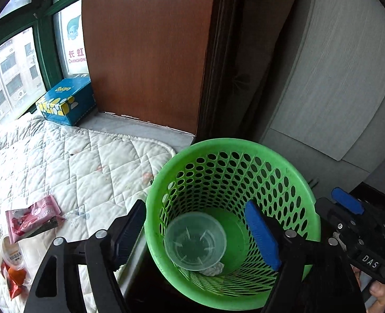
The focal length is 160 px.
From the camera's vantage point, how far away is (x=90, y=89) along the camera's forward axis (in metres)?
0.376

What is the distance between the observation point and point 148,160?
0.984 ft

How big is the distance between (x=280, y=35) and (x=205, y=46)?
0.428 meters

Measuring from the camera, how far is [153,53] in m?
0.243

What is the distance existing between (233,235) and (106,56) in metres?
0.543

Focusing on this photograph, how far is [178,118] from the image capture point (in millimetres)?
341

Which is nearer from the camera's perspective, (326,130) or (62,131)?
(62,131)

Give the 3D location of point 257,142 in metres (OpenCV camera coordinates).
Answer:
(0.259, -0.059, 0.606)

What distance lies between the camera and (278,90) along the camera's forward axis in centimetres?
44.6

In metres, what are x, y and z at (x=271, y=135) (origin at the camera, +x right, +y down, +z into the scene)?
(0.289, -0.079, 0.543)

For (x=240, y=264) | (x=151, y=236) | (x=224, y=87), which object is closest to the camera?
(x=151, y=236)

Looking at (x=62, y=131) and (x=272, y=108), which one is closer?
(x=62, y=131)

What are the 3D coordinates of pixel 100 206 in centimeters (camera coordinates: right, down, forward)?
(-15.6, 8.3, 23.3)

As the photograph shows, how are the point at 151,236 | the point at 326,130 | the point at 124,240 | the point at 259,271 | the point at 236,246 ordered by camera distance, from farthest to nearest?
the point at 326,130, the point at 236,246, the point at 259,271, the point at 151,236, the point at 124,240

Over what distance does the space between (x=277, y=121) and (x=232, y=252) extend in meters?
0.436

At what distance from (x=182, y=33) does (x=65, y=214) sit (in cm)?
36.6

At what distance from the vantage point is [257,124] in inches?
24.62

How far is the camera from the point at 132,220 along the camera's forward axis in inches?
3.32

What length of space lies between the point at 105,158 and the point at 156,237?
0.686 feet

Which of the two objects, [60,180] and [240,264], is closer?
[60,180]

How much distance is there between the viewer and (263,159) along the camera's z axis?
0.283m

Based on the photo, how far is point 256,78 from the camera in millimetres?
503

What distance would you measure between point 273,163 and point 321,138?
373 millimetres
